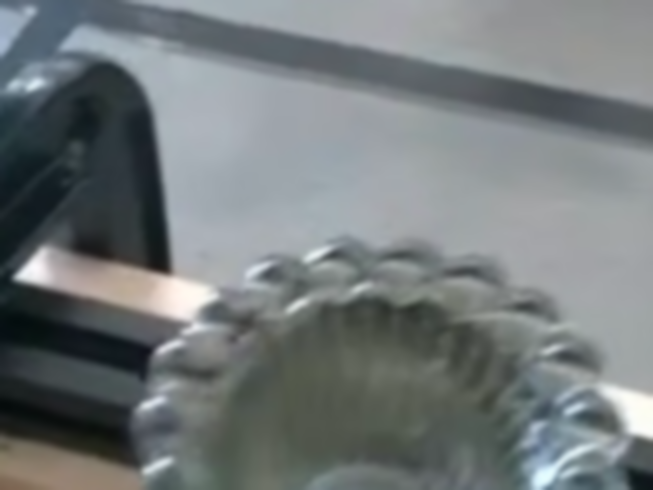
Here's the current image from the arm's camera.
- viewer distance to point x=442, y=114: 1.55 m
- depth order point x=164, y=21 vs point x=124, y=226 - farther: point x=164, y=21
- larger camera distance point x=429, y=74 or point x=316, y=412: point x=429, y=74
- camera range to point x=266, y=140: 1.51 m
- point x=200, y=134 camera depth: 1.52 m
